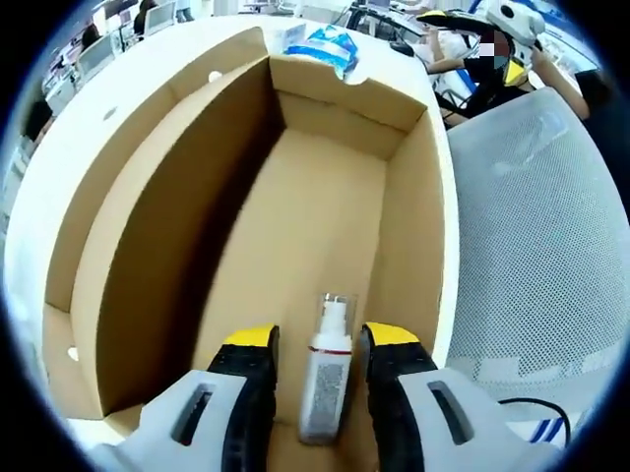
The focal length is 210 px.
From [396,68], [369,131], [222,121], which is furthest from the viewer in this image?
[396,68]

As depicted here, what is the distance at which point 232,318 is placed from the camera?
0.14 m

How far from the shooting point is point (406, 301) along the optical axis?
0.371ft

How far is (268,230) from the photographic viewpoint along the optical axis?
0.17 m

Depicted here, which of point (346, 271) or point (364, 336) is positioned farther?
point (346, 271)

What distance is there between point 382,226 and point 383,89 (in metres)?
0.13

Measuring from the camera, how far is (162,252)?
0.324ft

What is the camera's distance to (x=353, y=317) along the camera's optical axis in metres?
0.16

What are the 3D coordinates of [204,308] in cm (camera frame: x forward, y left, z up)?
(13.7, 9.3, -5.8)

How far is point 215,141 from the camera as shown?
0.12 meters

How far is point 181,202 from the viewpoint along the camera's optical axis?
0.353ft

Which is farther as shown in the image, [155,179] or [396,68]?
[396,68]

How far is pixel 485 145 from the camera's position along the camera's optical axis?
9.05 inches

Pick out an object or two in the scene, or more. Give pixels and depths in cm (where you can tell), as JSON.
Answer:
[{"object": "box", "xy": [128, 246]}, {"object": "blue wipes pack", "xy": [325, 44]}, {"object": "bottle", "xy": [326, 379], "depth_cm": 8.8}]

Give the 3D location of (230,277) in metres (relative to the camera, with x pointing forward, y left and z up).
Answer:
(0.151, 0.072, -0.034)

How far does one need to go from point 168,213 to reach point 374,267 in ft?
0.53

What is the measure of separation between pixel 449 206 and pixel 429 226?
0.68 inches

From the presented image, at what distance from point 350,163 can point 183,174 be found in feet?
0.55
